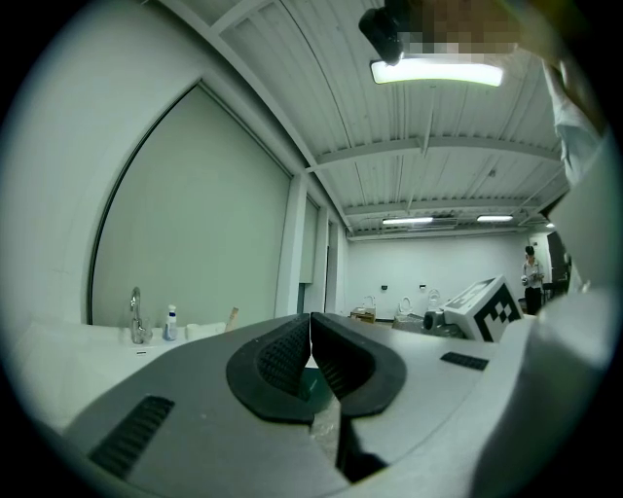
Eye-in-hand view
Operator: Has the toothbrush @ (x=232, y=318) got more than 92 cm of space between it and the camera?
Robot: No.
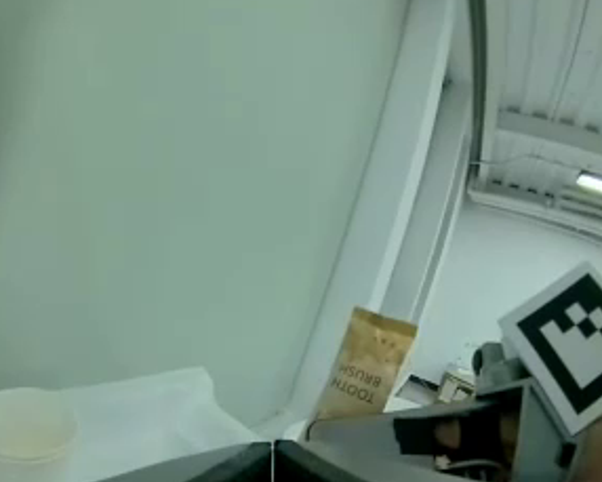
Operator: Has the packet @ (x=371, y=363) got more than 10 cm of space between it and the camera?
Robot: Yes.
